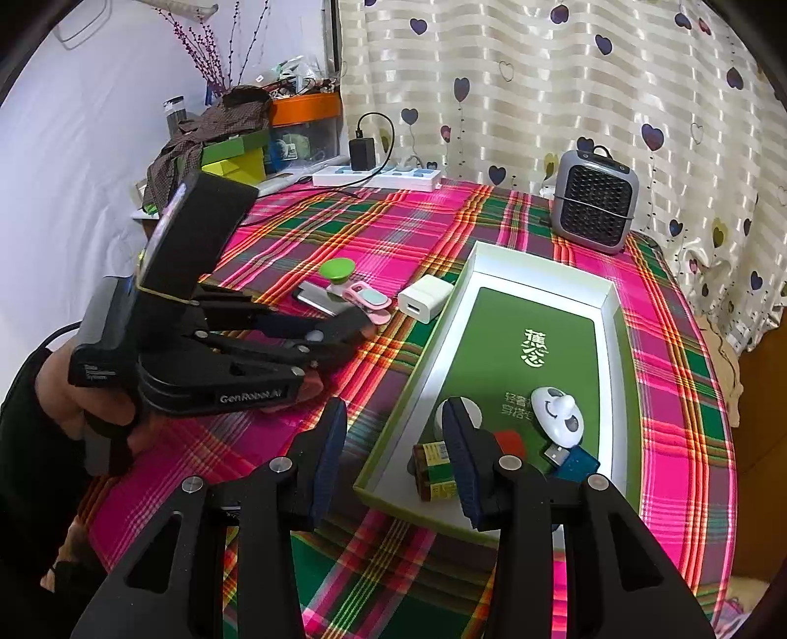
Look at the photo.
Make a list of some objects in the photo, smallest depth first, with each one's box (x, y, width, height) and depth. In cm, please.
1. white smiling face figurine: [531, 387, 53, 61]; 15.4 cm
2. green white box: [355, 242, 286, 304]; 15.4 cm
3. white charger adapter: [397, 275, 57, 48]; 24.0 cm
4. gray portable heater: [551, 146, 88, 108]; 29.7 cm
5. white power strip: [312, 166, 130, 26]; 48.5 cm
6. black power adapter: [349, 129, 27, 42]; 50.4 cm

